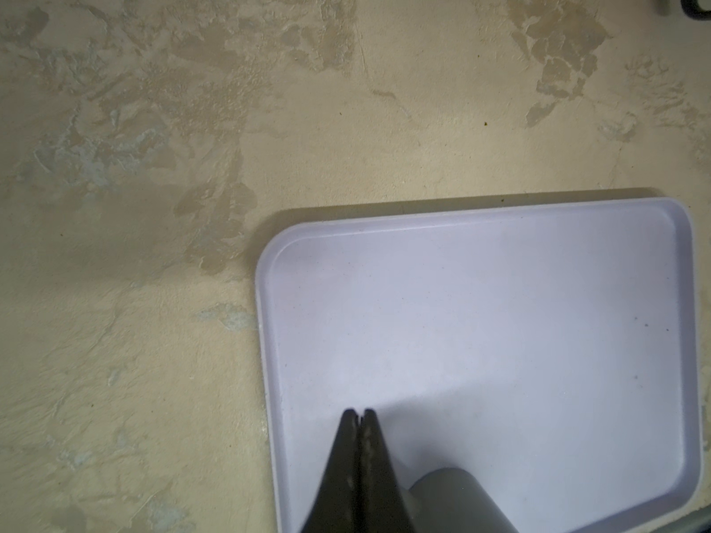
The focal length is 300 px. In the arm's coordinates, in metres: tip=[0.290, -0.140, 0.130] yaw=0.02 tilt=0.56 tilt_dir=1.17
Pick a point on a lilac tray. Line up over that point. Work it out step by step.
Lilac tray: at (507, 300)
Where the gripper would land: (325, 344)
Error right in the picture ≈ 0.144 m
Error up in the picture ≈ 0.024 m
Picture right, in the arm's axes = (cos(yaw), sin(yaw)) = (cos(0.02), sin(0.02)) = (1.000, 0.020)
Picture up, in the arm's axes = (-sin(yaw), cos(yaw)) = (-0.020, 1.000)
Move = error right × picture right + error up × picture up = 0.144 × (1.000, 0.020) + 0.024 × (-0.020, 1.000) = (0.144, 0.027) m
New position = tip + move = (0.290, -0.140) + (0.144, 0.027) = (0.434, -0.113) m
Distance to move = √(0.144² + 0.027²) = 0.147 m
Lined up before moving (within 0.02 m)? 0.147 ≥ 0.02, so no
